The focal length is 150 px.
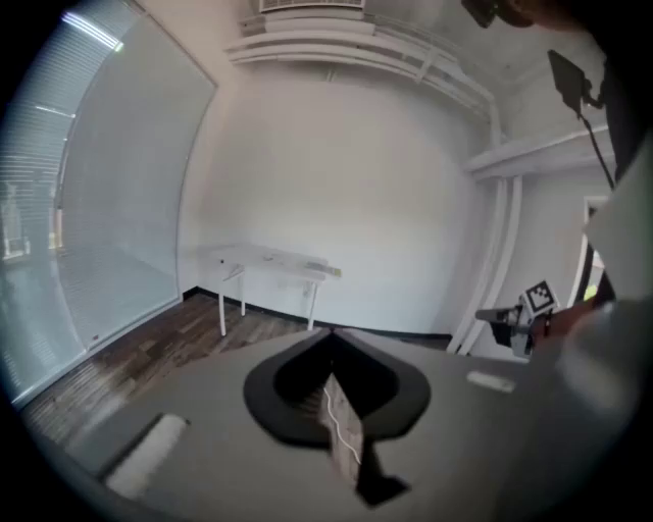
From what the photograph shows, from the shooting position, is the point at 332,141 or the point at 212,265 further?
the point at 212,265

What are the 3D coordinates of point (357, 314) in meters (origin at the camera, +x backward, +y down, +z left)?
(-1.399, 0.527, -0.281)

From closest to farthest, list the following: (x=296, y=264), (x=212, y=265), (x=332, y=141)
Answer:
(x=296, y=264) → (x=332, y=141) → (x=212, y=265)

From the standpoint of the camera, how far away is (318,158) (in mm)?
1209

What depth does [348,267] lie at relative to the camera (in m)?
1.342

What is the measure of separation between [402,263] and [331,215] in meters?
0.769

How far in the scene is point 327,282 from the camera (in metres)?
1.366

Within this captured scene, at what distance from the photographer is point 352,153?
1186mm

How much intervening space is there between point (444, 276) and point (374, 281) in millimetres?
728

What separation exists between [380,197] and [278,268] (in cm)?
102.0

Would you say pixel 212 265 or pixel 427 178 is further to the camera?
pixel 212 265

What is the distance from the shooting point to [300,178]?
1.245m

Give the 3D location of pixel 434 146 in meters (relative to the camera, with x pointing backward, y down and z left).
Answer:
(-1.119, -1.104, -1.033)

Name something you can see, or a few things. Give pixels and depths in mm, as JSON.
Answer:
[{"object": "table", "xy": [270, 259], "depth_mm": 978}]

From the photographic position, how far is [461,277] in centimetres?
129.7

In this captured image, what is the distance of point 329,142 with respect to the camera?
117.9 centimetres

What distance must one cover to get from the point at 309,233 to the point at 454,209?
141.3cm

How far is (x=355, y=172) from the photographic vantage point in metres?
1.215
